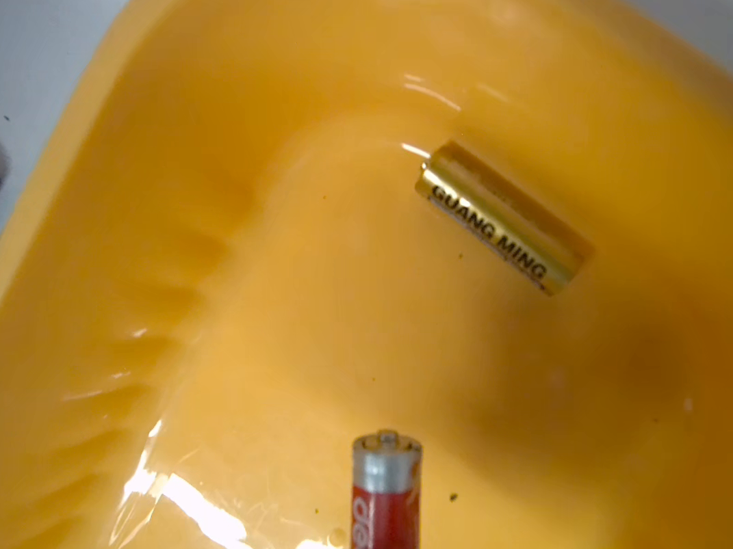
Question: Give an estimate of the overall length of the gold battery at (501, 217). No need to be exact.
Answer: approx. 5 cm

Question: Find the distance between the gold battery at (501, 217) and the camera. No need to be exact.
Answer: approx. 12 cm

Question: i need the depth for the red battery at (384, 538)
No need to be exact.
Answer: approx. 8 cm

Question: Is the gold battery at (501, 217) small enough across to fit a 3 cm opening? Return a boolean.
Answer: true

